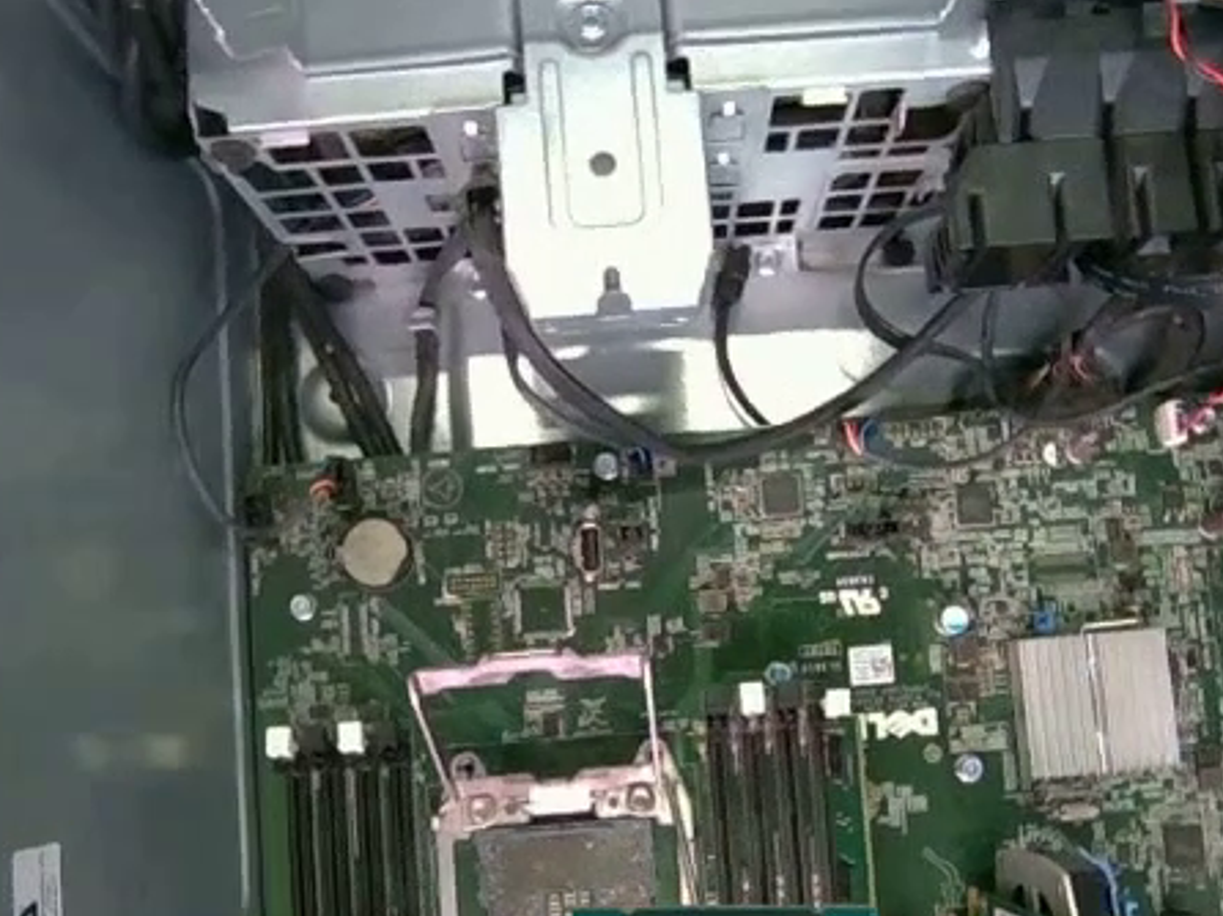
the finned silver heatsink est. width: 0.05 m
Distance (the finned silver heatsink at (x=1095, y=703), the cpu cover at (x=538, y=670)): 0.16 m
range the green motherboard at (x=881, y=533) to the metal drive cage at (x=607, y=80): 0.15 m
